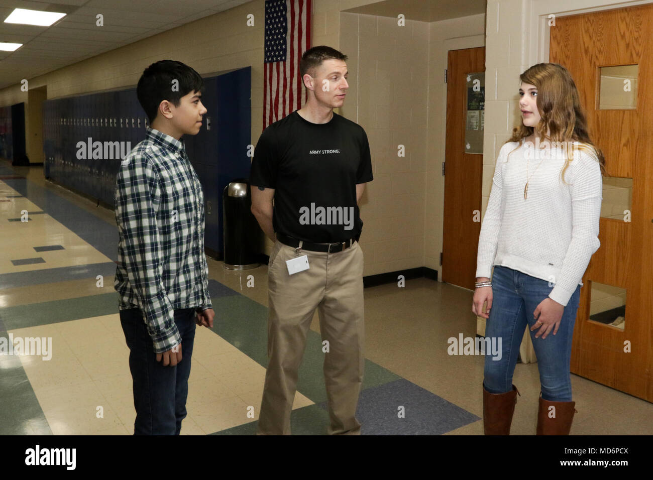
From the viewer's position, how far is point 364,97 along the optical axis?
5.40 metres

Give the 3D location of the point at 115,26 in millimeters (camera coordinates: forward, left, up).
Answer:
(8336, 2953, 2988)

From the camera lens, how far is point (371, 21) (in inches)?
210

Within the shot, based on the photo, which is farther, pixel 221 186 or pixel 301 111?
pixel 221 186

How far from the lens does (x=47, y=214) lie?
32.5ft

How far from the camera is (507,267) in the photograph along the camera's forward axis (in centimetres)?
215

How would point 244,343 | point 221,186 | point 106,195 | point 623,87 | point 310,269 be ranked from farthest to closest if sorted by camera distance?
1. point 106,195
2. point 221,186
3. point 244,343
4. point 623,87
5. point 310,269

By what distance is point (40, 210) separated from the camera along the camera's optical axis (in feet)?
33.8

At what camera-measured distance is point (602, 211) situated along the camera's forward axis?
3.40 m

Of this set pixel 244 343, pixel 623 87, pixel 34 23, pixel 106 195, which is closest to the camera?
pixel 623 87

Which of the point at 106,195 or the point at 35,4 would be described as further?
the point at 106,195

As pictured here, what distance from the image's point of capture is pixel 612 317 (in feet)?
11.1

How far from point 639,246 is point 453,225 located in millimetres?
2617

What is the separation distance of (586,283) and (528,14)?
5.40 feet

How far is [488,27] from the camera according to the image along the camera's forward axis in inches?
151

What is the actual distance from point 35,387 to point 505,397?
254 cm

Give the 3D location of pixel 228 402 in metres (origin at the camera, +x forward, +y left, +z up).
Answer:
(3.16, 0.52, -0.86)

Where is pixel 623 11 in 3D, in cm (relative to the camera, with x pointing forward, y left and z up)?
(316, -158, 122)

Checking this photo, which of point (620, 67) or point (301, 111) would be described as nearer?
point (301, 111)

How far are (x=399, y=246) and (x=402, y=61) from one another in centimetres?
179

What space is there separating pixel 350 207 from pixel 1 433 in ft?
6.46

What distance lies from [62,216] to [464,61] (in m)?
7.13

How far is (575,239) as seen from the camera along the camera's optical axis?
2.00 metres
